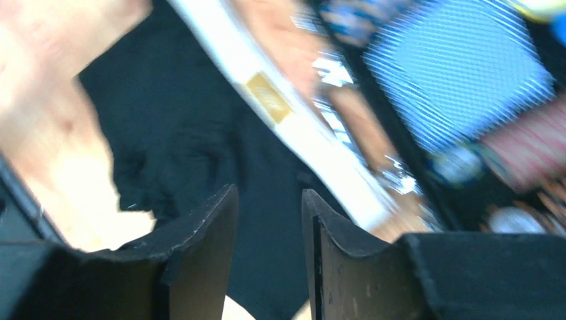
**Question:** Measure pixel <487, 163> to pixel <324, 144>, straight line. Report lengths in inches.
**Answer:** approx. 4.9 in

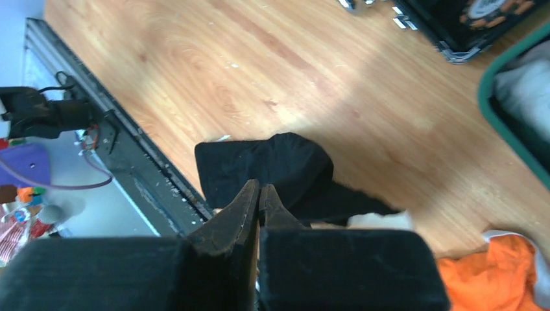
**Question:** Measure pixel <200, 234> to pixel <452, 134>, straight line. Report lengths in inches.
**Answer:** approx. 10.6 in

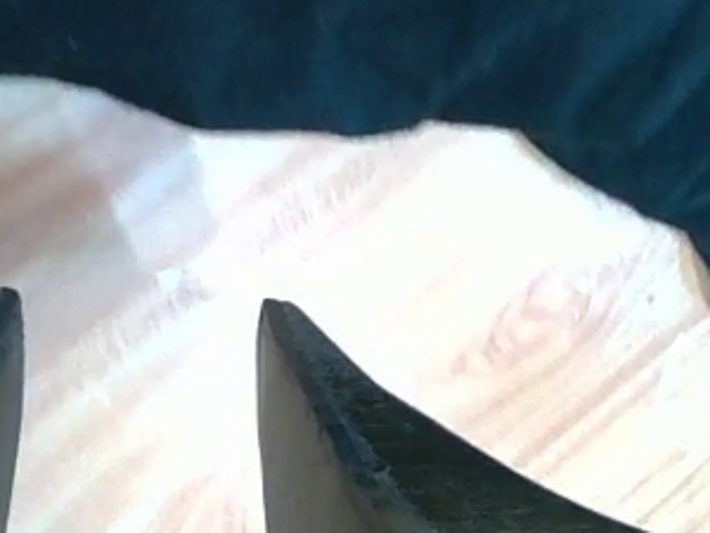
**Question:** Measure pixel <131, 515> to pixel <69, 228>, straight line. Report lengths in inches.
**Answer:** approx. 2.5 in

